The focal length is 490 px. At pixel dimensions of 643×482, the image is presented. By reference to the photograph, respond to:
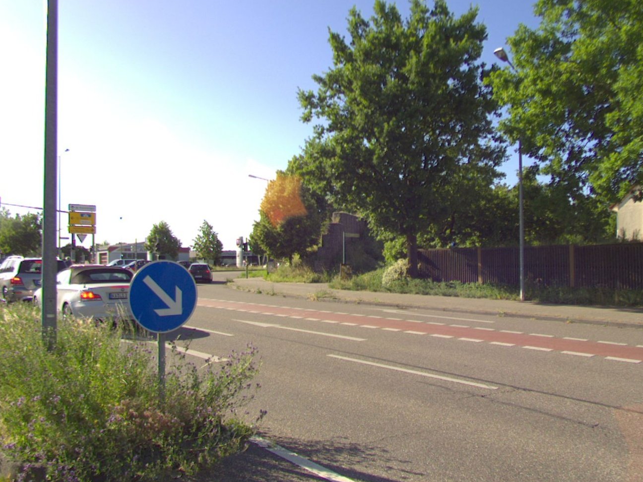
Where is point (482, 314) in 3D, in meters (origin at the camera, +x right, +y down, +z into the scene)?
(4.95, 2.17, 14.95)

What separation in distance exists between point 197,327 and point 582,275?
48.0ft

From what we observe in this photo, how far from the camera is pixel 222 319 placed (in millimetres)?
13538

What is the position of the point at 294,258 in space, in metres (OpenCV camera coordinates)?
(-2.19, 1.47, 42.09)

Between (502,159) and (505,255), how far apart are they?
5.38 meters

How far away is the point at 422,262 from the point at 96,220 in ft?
93.6

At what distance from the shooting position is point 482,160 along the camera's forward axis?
23899 mm

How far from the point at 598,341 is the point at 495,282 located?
1169 centimetres

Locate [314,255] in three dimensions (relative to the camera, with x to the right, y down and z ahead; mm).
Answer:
(-508, 1073, 38316)

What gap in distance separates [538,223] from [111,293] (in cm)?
2351

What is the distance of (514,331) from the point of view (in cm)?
1105

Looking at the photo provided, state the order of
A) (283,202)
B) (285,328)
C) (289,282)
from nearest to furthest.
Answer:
(285,328), (289,282), (283,202)

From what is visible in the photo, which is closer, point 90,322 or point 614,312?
point 90,322

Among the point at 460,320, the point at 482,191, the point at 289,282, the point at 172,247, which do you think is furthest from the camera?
the point at 172,247

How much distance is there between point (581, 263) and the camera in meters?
18.6

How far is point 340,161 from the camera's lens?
19722 mm

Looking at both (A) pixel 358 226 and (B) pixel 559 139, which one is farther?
(A) pixel 358 226

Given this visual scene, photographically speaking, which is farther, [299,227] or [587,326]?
[299,227]

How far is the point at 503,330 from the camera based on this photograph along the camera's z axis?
1115 cm

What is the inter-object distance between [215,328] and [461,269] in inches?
558

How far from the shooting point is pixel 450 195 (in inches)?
948

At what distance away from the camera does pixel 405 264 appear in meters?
23.0

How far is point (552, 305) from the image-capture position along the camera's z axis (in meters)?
15.8
